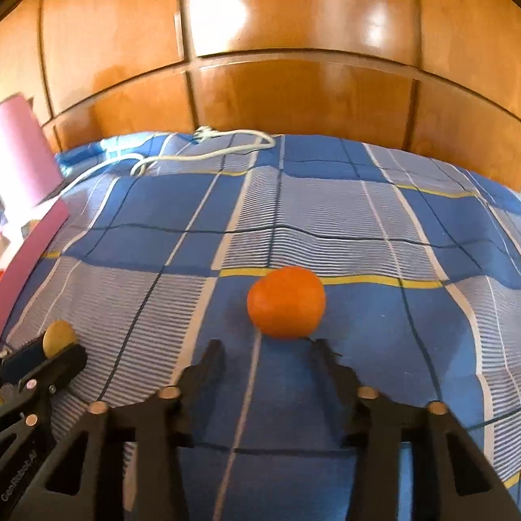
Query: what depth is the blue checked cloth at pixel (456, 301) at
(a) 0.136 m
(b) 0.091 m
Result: a
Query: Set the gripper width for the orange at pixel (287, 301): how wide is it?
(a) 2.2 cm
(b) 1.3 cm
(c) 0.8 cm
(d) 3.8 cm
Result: d
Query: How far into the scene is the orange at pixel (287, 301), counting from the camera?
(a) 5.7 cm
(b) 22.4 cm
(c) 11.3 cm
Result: c
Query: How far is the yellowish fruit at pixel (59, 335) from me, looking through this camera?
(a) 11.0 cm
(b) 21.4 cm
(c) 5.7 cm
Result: a
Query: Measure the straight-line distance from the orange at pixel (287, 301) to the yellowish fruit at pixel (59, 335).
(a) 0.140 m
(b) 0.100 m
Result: a
